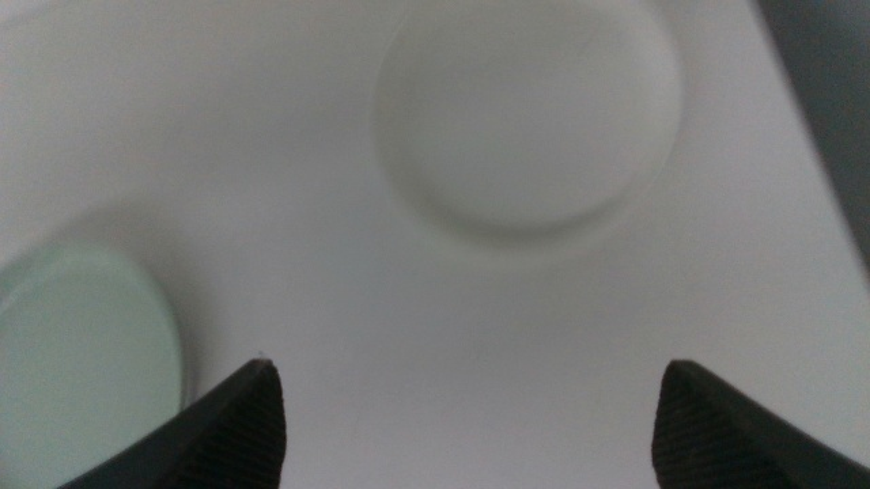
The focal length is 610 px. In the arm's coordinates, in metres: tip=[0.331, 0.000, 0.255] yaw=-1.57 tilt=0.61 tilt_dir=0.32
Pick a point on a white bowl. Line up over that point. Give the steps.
White bowl: at (528, 116)
Spot straight below the gripper: (538, 392)
Error right in the picture ~ -0.002 m
Error up in the picture ~ 0.170 m
Picture right, in the arm's axes = (cos(yaw), sin(yaw)) = (cos(-1.57), sin(-1.57)) = (0.001, -1.000)
Picture up, in the arm's axes = (-sin(yaw), cos(yaw)) = (1.000, 0.001)
Move = error right * picture right + error up * picture up = -0.002 * (0.001, -1.000) + 0.170 * (1.000, 0.001) = (0.170, 0.002) m
Goal = tip + move = (0.331, 0.000) + (0.170, 0.002) = (0.501, 0.002) m
Distance to move = sqrt(0.170**2 + 0.002**2) = 0.170 m
Lined up before the move (within 0.02 m)? 0.170 >= 0.02, so no
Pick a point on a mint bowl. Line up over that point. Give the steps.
Mint bowl: at (82, 355)
Spot straight below the gripper: (538, 392)
Error right in the picture ~ -0.317 m
Error up in the picture ~ 0.021 m
Picture right, in the arm's axes = (cos(yaw), sin(yaw)) = (cos(-1.57), sin(-1.57)) = (0.001, -1.000)
Picture up, in the arm's axes = (-sin(yaw), cos(yaw)) = (1.000, 0.001)
Move = error right * picture right + error up * picture up = -0.317 * (0.001, -1.000) + 0.021 * (1.000, 0.001) = (0.021, 0.317) m
Goal = tip + move = (0.331, 0.000) + (0.021, 0.317) = (0.352, 0.317) m
Distance to move = sqrt(0.021**2 + 0.317**2) = 0.318 m
Lined up before the move (within 0.02 m)? 0.318 >= 0.02, so no
